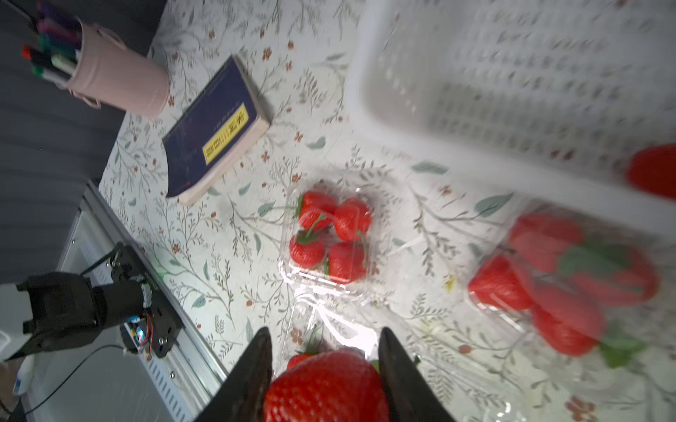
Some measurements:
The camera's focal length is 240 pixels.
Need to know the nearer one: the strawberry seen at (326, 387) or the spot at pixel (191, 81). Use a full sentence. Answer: Between the strawberry seen at (326, 387) and the spot at pixel (191, 81), the lens is nearest to the strawberry seen at (326, 387).
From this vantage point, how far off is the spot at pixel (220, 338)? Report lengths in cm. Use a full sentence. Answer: The depth at the spot at pixel (220, 338) is 33.2 centimetres.
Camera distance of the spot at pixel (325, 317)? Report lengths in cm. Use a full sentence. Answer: The spot at pixel (325, 317) lies at roughly 26.8 centimetres from the camera.
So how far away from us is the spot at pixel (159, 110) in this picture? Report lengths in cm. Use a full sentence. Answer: Seen from the camera, the spot at pixel (159, 110) lies at a depth of 42.0 centimetres.
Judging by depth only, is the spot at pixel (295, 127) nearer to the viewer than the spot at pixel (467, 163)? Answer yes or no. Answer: no
